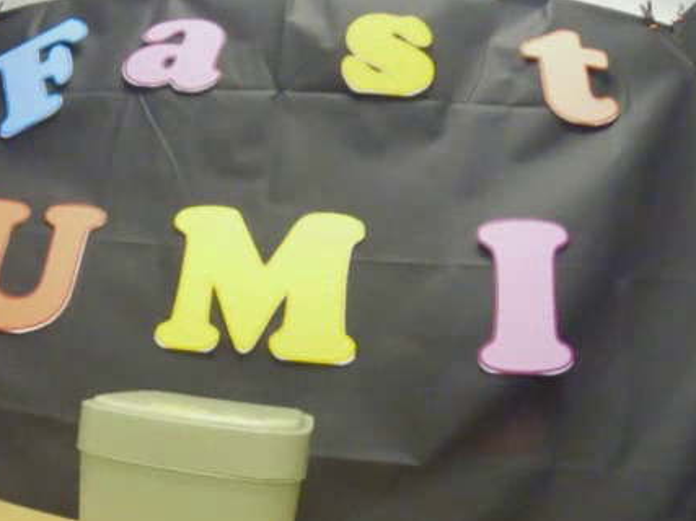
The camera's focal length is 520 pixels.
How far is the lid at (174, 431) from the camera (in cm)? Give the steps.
Physical size: about 19.0 cm
Edge pixels: (80, 419), (308, 449)
Apparent size = sqrt((308 - 80)^2 + (449 - 419)^2) = 230 px
Distance = focal length * physical size / apparent size = 520 * 19.0 / 230 = 43.0 cm
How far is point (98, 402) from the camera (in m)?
0.416
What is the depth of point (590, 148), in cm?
79.2
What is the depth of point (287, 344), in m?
0.886
